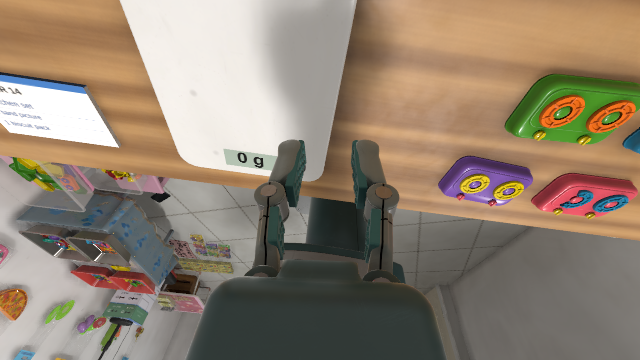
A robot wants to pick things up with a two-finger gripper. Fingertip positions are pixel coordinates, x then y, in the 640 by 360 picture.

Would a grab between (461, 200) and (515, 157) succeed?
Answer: Yes

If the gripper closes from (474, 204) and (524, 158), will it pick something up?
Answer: Yes

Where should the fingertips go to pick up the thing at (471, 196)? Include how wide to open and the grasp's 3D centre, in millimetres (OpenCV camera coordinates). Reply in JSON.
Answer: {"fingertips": [[453, 200], [506, 152]], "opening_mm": 87, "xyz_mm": [192, -1, 288]}

